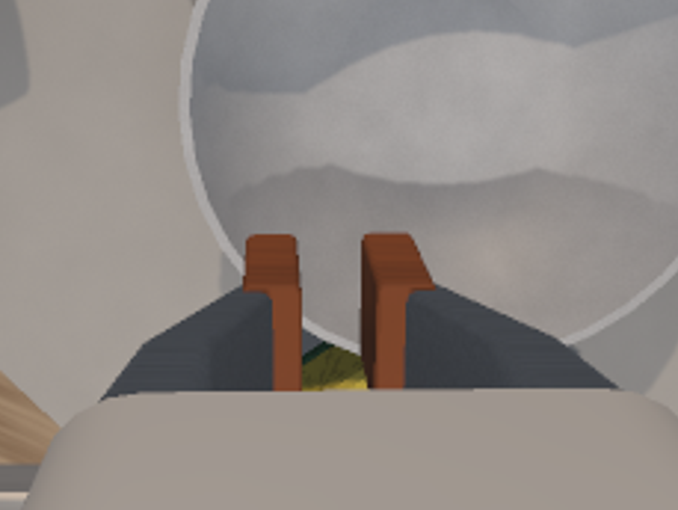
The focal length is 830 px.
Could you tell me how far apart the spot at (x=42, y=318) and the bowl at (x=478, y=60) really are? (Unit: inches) Around 6.8 inches.
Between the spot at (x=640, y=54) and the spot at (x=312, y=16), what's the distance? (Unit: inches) Around 3.9 inches.
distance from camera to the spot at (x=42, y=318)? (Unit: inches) Around 11.2 inches.
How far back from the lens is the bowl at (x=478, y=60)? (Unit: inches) Around 10.4 inches.
